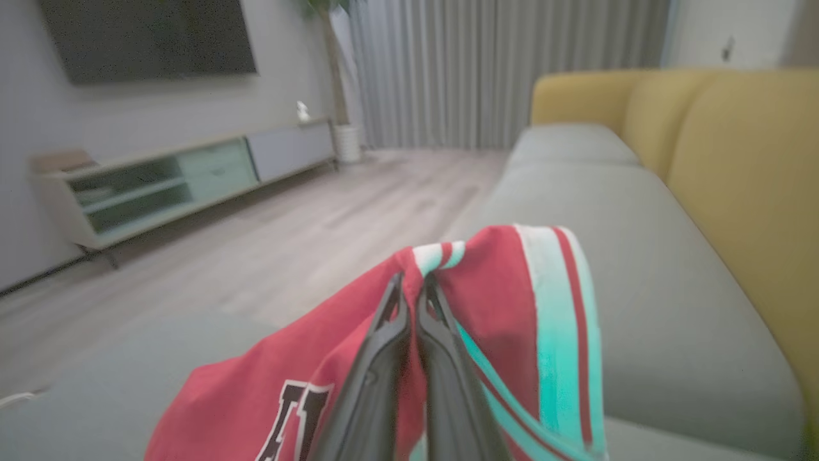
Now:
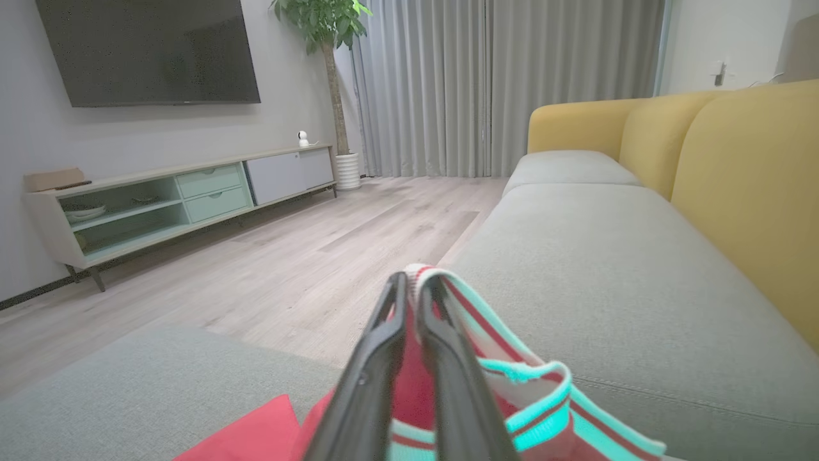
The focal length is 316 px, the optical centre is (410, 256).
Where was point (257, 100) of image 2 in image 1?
[254, 70]
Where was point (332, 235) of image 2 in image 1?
[335, 211]
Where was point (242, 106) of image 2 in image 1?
[239, 78]
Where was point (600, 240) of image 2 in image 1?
[592, 227]
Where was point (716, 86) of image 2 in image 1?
[724, 61]
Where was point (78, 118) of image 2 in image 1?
[78, 98]
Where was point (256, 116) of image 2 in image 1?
[254, 87]
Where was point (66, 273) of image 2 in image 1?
[80, 252]
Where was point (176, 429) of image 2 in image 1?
hidden
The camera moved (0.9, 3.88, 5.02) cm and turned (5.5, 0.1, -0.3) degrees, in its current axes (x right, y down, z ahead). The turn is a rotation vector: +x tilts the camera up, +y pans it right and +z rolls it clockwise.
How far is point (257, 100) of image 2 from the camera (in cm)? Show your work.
In image 1: (254, 70)
Lens distortion: small
Without the rotation = (254, 70) rotated by (-5.5, -0.1, 0.3) degrees = (262, 108)
Parallax in y = 108 - 100 = 8 px, too small to triangulate
Depth by eye ~ 240.6 cm
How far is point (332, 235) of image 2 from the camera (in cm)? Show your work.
In image 1: (335, 211)
Lens distortion: small
Without the rotation = (335, 211) rotated by (-5.5, -0.1, 0.3) degrees = (335, 241)
Parallax in y = 241 - 235 = 6 px, too small to triangulate
Depth by eye ~ 200.2 cm
